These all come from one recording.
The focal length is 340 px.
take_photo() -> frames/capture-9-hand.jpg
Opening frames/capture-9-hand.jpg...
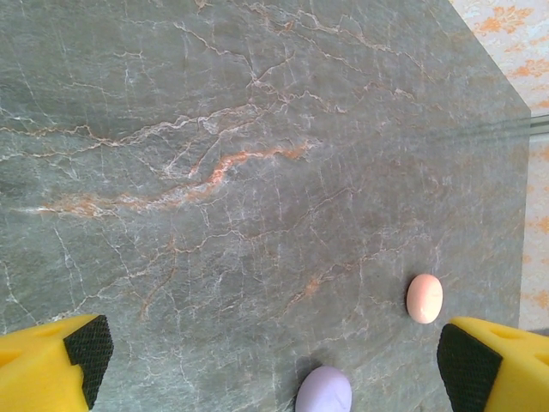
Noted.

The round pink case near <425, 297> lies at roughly 329 millimeters from the camera.
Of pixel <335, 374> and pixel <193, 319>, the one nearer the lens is pixel <193, 319>.
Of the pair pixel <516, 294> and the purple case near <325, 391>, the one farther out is pixel <516, 294>.
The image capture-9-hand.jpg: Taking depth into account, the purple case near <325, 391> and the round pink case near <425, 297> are 152 millimeters apart.
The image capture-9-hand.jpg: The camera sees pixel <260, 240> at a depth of 221 millimeters.
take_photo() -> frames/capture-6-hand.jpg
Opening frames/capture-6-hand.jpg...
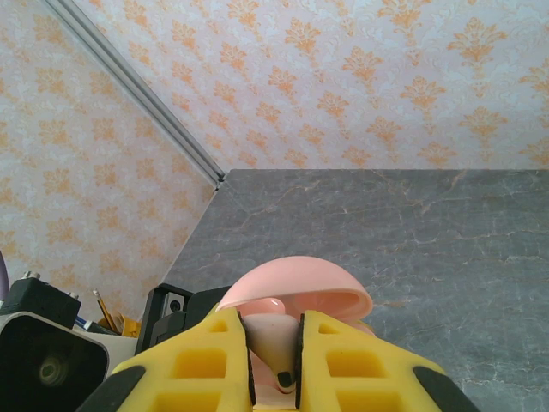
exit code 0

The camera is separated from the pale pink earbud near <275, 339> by 82 millimeters.
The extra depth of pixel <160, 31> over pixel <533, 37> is 230 millimeters.
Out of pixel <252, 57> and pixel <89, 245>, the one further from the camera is pixel <89, 245>.
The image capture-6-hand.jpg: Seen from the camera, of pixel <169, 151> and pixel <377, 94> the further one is pixel <169, 151>.
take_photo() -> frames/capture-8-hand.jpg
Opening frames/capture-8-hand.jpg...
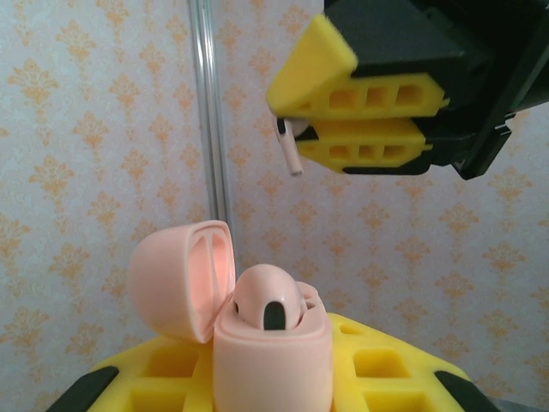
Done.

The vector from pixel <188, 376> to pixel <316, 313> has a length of 32 millimeters.
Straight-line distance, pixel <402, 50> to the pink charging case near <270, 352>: 104 millimeters.
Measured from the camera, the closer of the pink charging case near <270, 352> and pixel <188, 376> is the pink charging case near <270, 352>.
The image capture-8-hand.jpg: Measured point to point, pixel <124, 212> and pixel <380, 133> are 511 millimeters apart.
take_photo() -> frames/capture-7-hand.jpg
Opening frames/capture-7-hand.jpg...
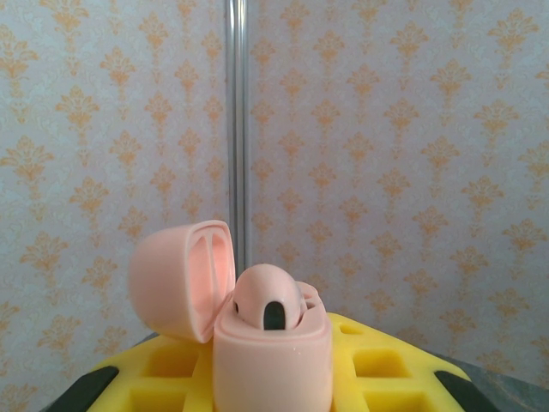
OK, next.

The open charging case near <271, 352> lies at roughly 50 millimeters from the camera.
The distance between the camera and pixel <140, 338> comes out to 604 millimeters.
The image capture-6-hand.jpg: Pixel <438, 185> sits 555 millimeters from the camera.
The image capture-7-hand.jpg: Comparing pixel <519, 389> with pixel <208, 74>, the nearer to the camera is pixel <519, 389>.
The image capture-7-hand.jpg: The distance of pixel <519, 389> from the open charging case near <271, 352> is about 654 millimeters.
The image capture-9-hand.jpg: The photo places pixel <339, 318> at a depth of 273 millimeters.
